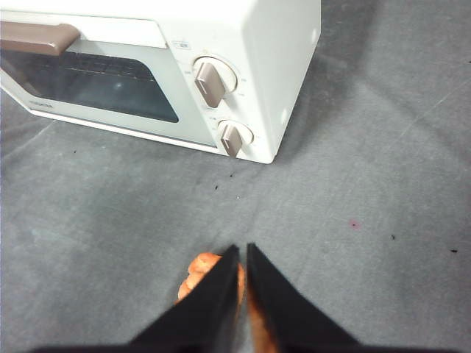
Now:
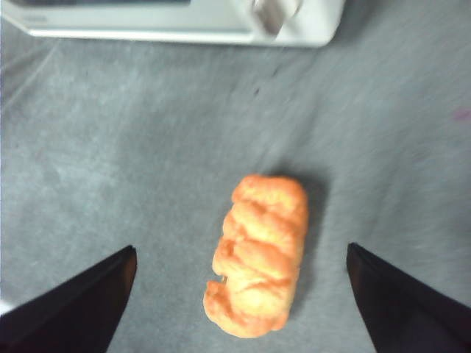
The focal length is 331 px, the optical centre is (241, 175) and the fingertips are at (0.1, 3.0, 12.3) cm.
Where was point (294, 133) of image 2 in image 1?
[241, 223]
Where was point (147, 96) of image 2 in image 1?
[126, 179]
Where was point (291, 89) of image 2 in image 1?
[242, 189]
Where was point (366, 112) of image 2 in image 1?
[291, 214]
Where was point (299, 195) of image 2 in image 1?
[240, 271]
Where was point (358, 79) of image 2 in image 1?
[288, 189]
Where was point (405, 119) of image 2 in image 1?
[317, 222]
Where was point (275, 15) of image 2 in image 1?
[235, 145]
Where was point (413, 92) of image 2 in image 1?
[324, 204]
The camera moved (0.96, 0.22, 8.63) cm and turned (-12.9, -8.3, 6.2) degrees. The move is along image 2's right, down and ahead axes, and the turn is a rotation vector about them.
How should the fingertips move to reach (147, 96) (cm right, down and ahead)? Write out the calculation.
In image 1: (126, 179)
Lens distortion: small
With the camera's turn undone = (126, 179) rotated by (12.9, 8.3, -6.2) degrees = (173, 114)
Parallax in x = 173 - 147 = 26 px
Pixels from centre = 173 - 241 = -68 px
Depth = (focal length × move right - pixels from centre × move ahead) / parallax = (331 × 0.96 - (-68) × 8.63) / 26 = (317.76 - (-586.84)) / 26 = 904.6 / 26 = 34.8 cm
Right of the camera = (x - centre x) × depth / focal length = (147 - 241) × 34.8 / 331 = -9.9 cm
Down from the camera = (y - centre y) × depth / focal length = (96 - 175) × 34.8 / 331 = -8.3 cm
From the fingertips = (right, down, depth) - fingertips = (-9.9, -8.3, 34.8) - (0.1, 3.0, 12.3) = (-10.0, -11.3, 22.5) cm
Between the fingers? no
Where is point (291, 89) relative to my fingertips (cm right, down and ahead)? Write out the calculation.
In image 1: (242, 189)
Lens distortion: small
With the camera's turn undone = (242, 189) rotated by (12.9, 8.3, -6.2) degrees = (288, 111)
Parallax in y = 111 - 89 = 22 px
Pixels from centre = 111 - 175 = -64 px
Depth = (focal length × move down - pixels from centre × move ahead) / parallax = (331 × 0.22 - (-64) × 8.63) / 22 = (72.82 - (-552.32)) / 22 = 625.14 / 22 = 28.4 cm
Right of the camera = (x - centre x) × depth / focal length = (291 - 241) × 28.4 / 331 = 4.3 cm
Down from the camera = (y - centre y) × depth / focal length = (89 - 175) × 28.4 / 331 = -7.4 cm
From the fingertips = (right, down, depth) - fingertips = (4.3, -7.4, 28.4) - (0.1, 3.0, 12.3) = (4.2, -10.4, 16.1) cm
Between the fingers? no
